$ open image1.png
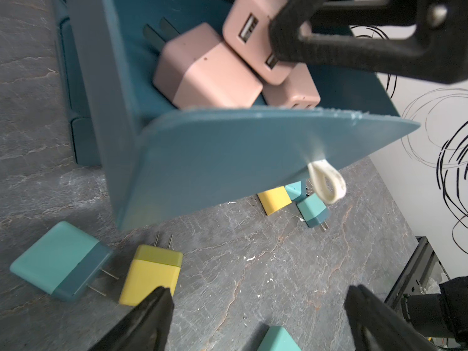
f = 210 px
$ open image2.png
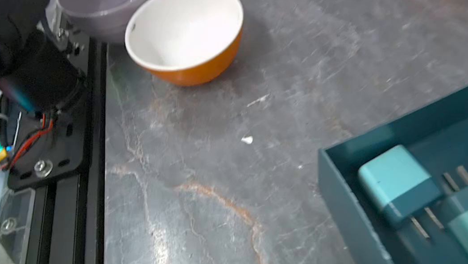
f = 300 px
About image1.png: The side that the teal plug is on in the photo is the right.
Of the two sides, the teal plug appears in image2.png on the right.
